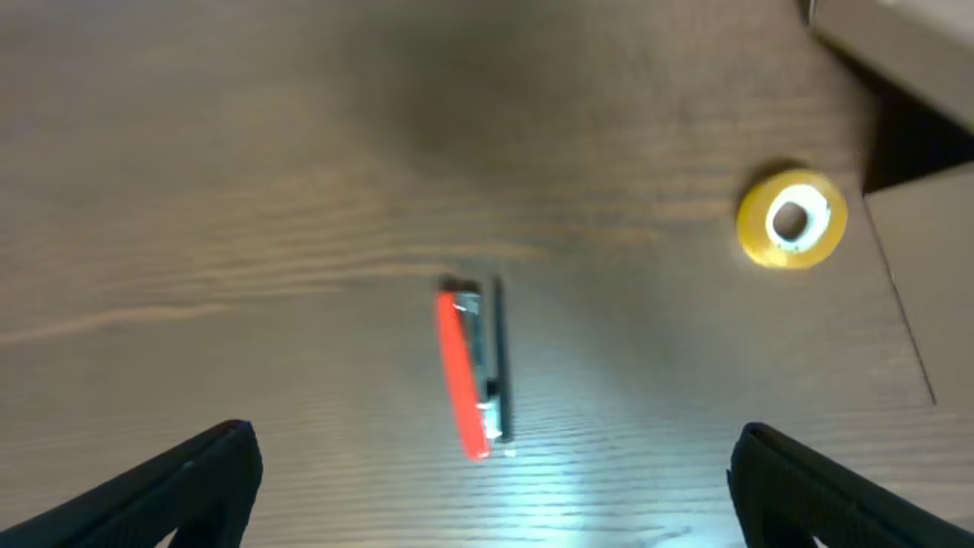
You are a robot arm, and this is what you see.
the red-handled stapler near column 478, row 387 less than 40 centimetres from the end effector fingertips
Yes.

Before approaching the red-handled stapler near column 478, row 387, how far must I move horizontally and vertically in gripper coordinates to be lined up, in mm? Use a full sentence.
Aligning the claw with the red-handled stapler near column 478, row 387 in the end effector's frame takes 7 millimetres to the left and 123 millimetres down.

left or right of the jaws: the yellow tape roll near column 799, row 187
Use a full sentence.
For alignment with the yellow tape roll near column 799, row 187, the direction of travel is right.

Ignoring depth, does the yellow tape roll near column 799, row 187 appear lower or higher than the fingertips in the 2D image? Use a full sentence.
In the 2D image, the yellow tape roll near column 799, row 187 appears higher than the fingertips.

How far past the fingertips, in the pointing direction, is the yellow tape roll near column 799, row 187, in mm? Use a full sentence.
Along the tool axis, the yellow tape roll near column 799, row 187 sits beyond the tool tip by 207 millimetres.

